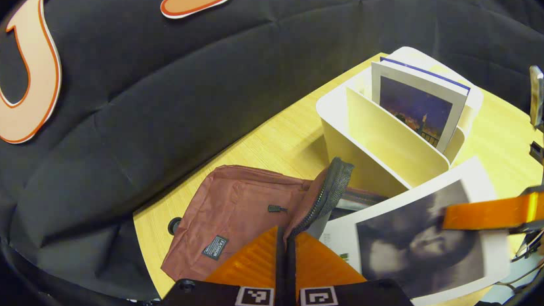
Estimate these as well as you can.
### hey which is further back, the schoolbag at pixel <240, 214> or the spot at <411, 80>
The schoolbag at pixel <240, 214>

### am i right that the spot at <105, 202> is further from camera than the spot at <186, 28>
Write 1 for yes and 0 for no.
1

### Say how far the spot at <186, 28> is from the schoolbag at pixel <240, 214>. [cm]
38.2 centimeters

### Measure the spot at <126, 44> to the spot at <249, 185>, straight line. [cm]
36.0 centimeters

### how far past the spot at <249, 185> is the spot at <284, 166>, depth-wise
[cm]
12.5 centimeters

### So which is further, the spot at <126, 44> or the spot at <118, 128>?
The spot at <118, 128>

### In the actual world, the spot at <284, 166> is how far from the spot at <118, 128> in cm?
38.5 centimeters

